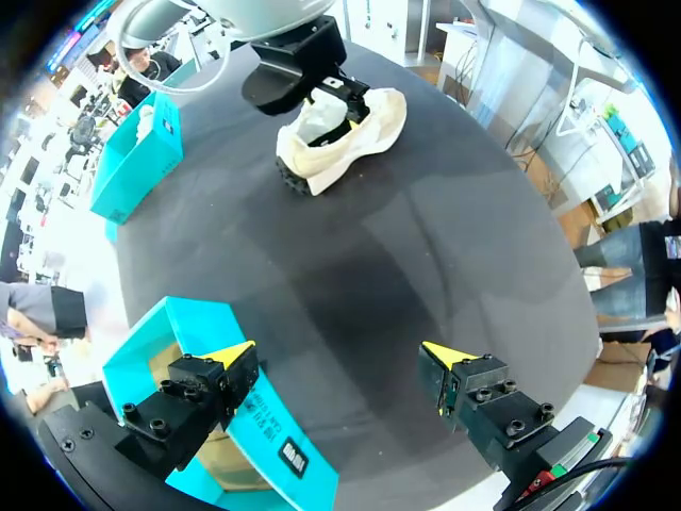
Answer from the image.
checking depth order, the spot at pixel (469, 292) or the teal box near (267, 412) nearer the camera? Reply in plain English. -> The teal box near (267, 412) is closer to the camera.
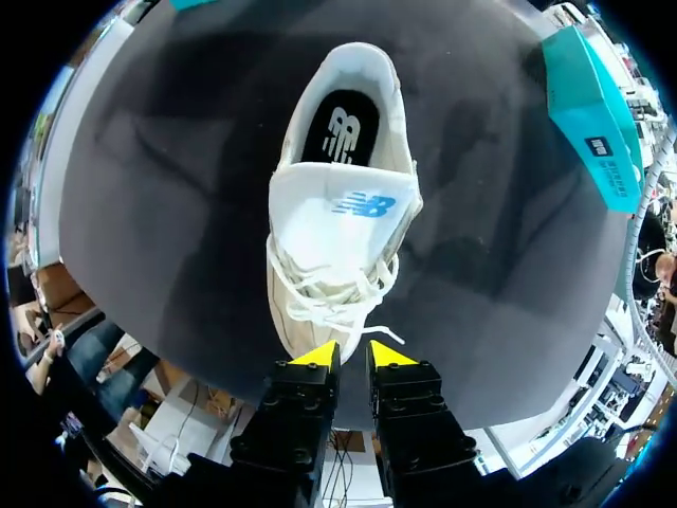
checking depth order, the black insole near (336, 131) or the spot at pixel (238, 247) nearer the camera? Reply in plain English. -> The black insole near (336, 131) is closer to the camera.
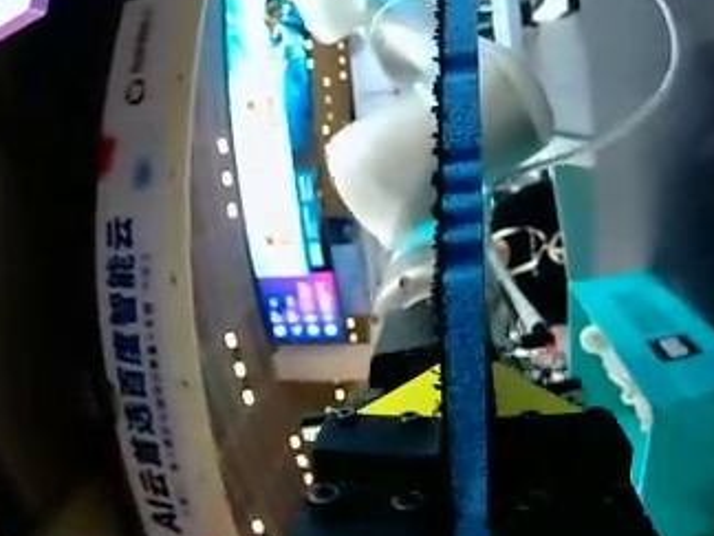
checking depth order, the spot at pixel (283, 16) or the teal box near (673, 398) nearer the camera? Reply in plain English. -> The teal box near (673, 398) is closer to the camera.
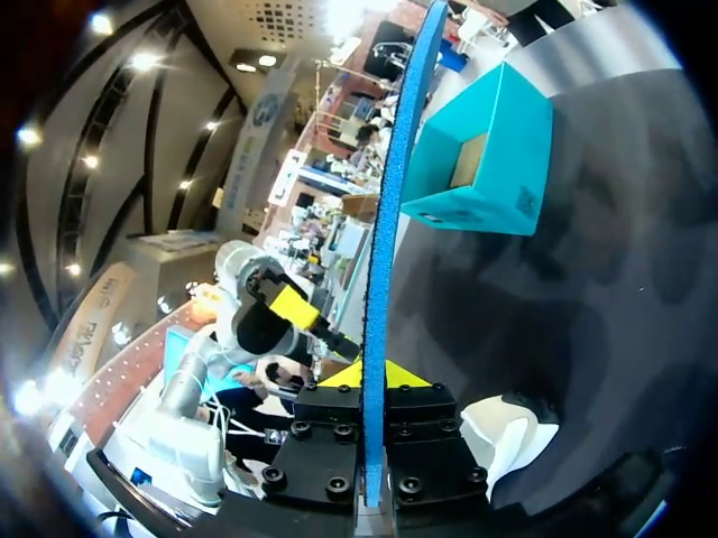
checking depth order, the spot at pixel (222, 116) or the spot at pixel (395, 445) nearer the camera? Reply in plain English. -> The spot at pixel (395, 445) is closer to the camera.
